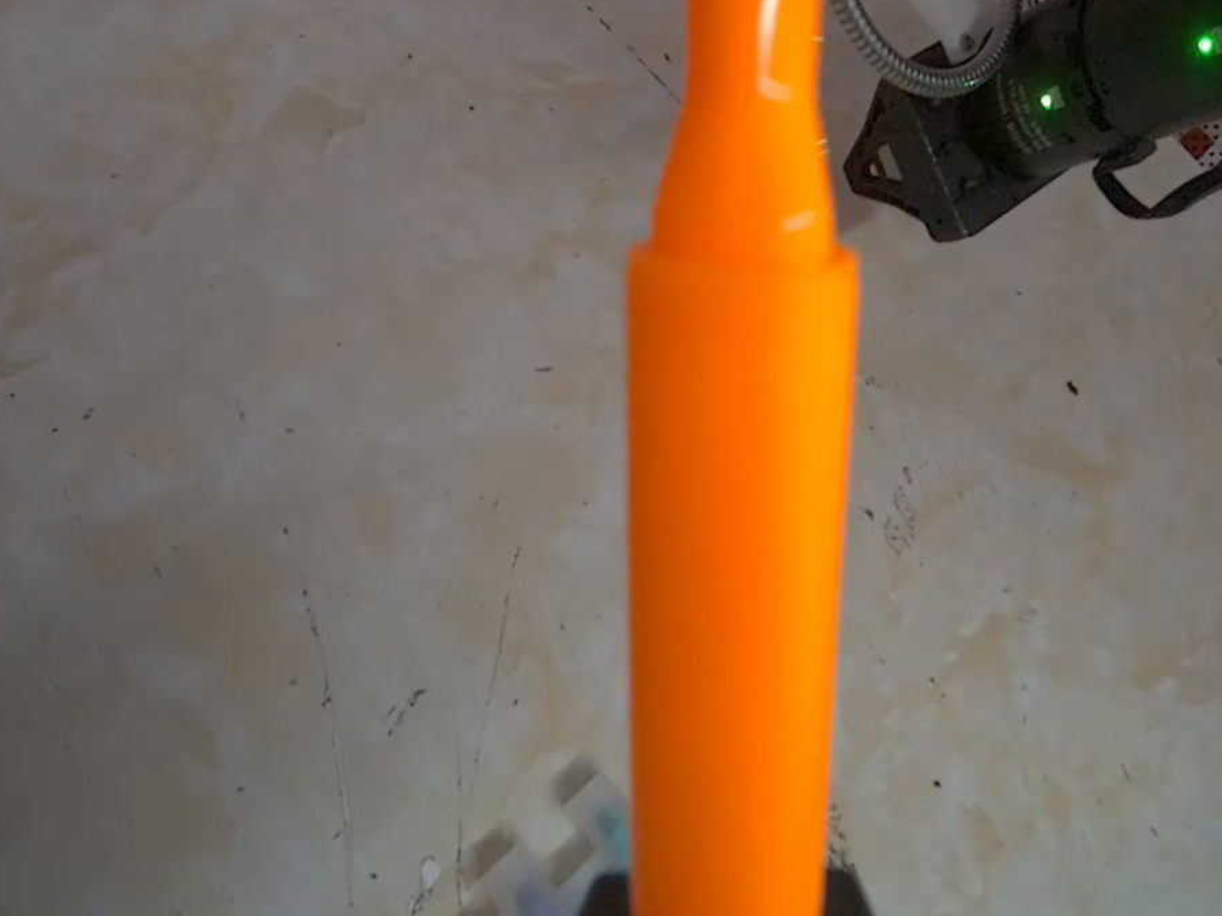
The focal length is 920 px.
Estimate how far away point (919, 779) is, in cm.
32.9
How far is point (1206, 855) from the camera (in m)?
0.36
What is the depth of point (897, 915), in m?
0.30
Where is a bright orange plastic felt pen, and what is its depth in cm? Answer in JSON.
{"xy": [743, 275], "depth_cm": 5.4}
